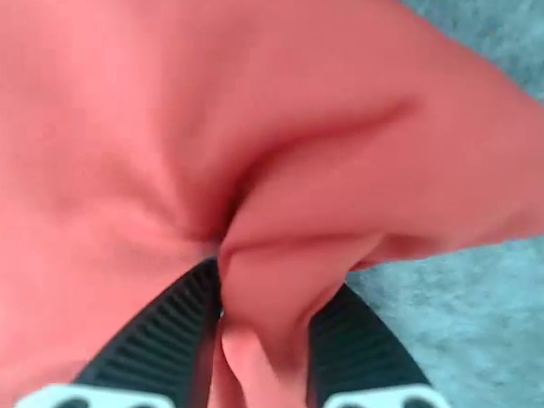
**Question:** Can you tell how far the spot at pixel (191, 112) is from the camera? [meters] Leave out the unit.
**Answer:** 0.10

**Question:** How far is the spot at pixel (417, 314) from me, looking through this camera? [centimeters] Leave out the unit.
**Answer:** 14

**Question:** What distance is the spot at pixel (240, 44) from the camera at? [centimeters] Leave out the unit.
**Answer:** 9

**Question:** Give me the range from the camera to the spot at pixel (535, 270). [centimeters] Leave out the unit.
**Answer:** 12

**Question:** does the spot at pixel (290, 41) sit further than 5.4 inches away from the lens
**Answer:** no

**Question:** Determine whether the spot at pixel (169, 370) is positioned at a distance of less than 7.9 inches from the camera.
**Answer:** yes

